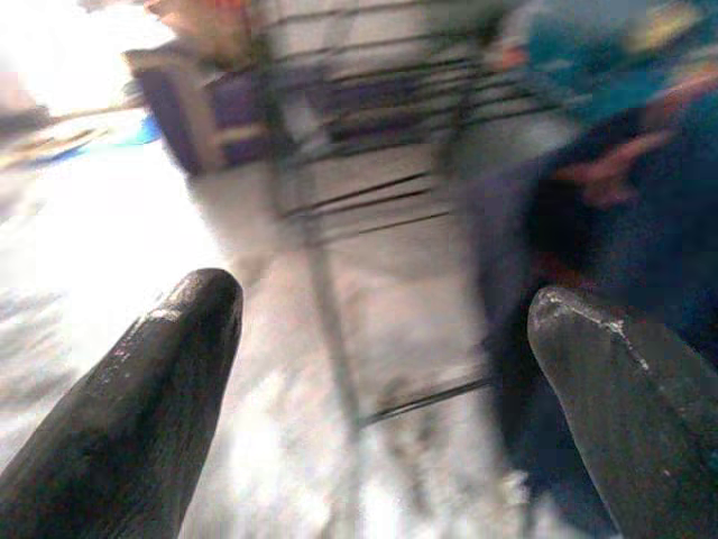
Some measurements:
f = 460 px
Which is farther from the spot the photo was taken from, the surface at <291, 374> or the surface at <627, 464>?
the surface at <291, 374>
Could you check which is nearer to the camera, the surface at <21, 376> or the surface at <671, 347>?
the surface at <671, 347>
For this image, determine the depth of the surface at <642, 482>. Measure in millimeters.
68 millimetres
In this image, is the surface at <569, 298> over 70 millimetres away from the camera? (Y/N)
Y
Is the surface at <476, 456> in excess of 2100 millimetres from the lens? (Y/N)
N
